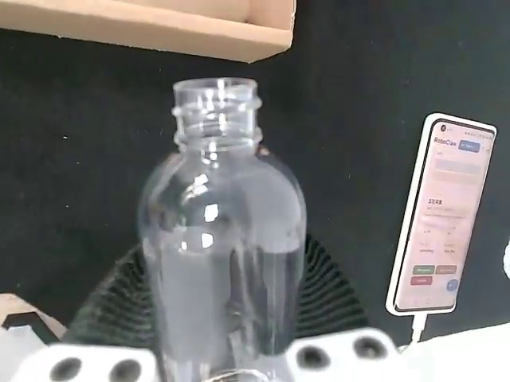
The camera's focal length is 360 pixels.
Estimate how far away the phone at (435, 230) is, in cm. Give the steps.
Actual size ~ 16.0 cm
Edges: (416, 313), (462, 118)
Size in pixels = sqrt((462 - 416)**2 + (313 - 118)**2) = 200 px
Distance = focal length * actual size / size in pixels = 360 * 16.0 / 200 = 28.8 cm
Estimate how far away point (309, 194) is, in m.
0.246
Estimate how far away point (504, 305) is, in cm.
33.5
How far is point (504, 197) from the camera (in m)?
0.311
